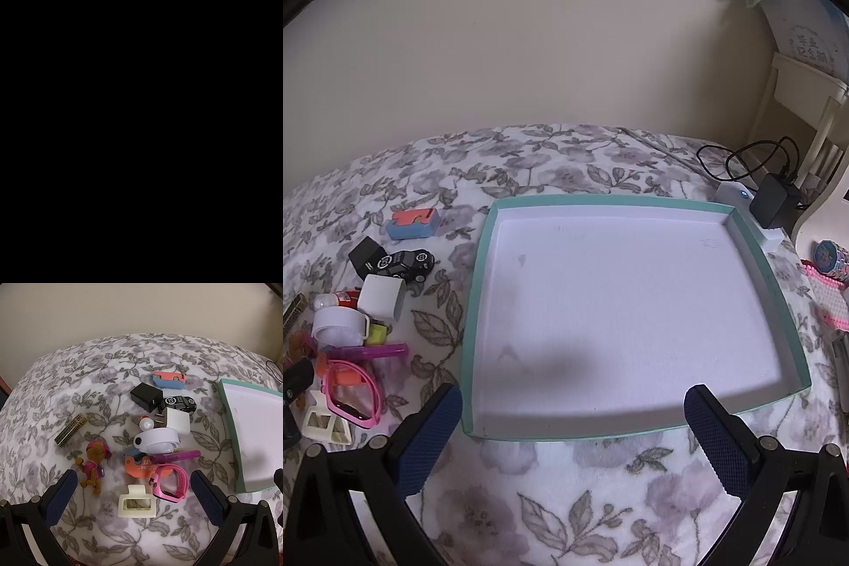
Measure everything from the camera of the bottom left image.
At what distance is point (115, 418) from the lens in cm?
25.8

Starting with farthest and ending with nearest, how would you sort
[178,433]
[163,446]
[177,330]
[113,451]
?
1. [177,330]
2. [113,451]
3. [178,433]
4. [163,446]

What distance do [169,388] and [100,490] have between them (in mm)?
243

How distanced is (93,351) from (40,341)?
1.582 ft

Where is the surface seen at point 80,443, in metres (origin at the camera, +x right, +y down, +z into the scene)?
(-0.118, 0.035, 0.240)

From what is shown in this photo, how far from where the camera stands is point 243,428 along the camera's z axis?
21.3cm

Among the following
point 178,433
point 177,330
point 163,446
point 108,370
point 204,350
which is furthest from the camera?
point 177,330

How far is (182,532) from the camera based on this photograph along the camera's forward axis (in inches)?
5.68

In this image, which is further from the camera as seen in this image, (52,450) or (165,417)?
(52,450)

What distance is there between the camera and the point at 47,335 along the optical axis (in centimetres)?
47.8

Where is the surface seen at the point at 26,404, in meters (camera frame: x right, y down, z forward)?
(-0.407, -0.082, 0.343)

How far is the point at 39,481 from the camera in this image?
204mm

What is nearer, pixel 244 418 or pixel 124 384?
pixel 244 418

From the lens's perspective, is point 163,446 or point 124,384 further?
point 124,384

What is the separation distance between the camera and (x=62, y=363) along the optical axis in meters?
0.427

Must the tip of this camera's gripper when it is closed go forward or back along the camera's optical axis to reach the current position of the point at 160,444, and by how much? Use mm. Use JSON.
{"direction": "forward", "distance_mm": 39}

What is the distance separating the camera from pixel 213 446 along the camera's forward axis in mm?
209

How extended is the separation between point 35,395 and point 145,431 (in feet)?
1.443

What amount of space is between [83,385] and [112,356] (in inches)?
5.64

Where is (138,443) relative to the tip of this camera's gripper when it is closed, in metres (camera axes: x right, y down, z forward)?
(0.004, -0.018, 0.040)

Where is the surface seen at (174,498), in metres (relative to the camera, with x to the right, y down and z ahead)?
(0.046, 0.098, 0.156)

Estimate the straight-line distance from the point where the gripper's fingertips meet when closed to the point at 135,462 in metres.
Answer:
0.065

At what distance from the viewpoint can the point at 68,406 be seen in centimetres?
29.4

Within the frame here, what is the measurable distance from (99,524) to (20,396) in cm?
56.8

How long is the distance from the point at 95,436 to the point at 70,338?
0.594m

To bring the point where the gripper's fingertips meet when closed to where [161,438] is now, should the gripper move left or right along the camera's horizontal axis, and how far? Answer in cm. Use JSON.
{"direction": "right", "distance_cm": 3.2}

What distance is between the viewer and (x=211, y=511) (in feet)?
0.222
